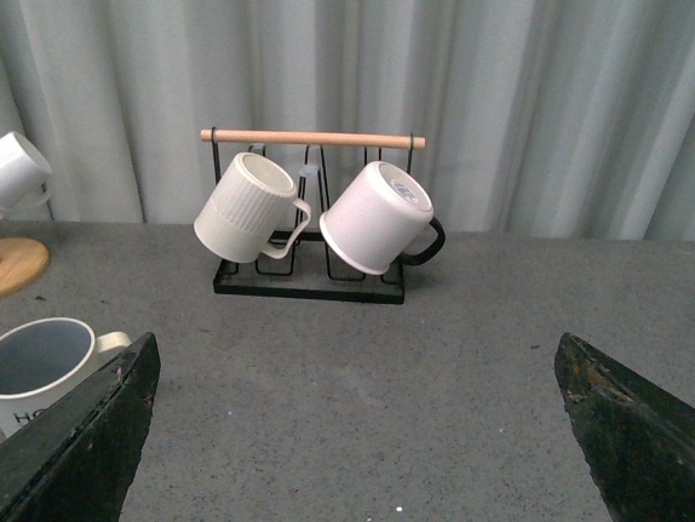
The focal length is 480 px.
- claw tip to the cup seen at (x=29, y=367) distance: 0.379 m
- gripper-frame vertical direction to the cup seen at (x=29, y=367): down
